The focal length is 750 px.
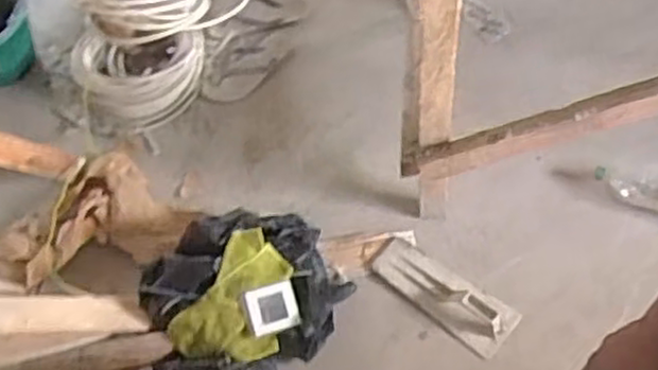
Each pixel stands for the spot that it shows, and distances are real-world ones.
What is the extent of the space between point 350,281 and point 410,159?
0.274 meters

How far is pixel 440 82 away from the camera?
51.49 inches

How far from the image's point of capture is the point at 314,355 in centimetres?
142.4

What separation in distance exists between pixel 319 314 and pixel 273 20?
82.2cm

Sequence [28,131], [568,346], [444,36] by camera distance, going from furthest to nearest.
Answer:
[28,131], [568,346], [444,36]

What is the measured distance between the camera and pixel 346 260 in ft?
5.054

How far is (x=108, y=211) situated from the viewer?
1624 millimetres

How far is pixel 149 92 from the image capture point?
1772 mm

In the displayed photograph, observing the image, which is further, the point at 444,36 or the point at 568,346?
the point at 568,346

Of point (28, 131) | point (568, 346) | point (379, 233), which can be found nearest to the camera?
point (568, 346)

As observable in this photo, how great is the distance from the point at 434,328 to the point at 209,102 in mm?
770

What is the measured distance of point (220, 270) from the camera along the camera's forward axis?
55.96 inches

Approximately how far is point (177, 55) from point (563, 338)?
108.3cm

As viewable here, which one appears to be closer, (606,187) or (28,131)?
(606,187)

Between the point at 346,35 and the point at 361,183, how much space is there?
1.459ft

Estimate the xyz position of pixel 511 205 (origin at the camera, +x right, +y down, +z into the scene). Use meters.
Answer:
(0.384, 0.043, 1.568)

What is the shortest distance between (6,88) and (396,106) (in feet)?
3.045

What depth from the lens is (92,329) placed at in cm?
141.1

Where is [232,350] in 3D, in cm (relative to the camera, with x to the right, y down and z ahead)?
(-17.7, 30.7, 138.8)

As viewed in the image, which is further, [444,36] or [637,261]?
[637,261]

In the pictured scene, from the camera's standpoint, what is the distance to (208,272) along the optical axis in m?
1.423

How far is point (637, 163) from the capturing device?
157.0cm

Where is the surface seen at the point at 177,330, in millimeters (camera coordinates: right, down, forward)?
(-286, 276, 1428)
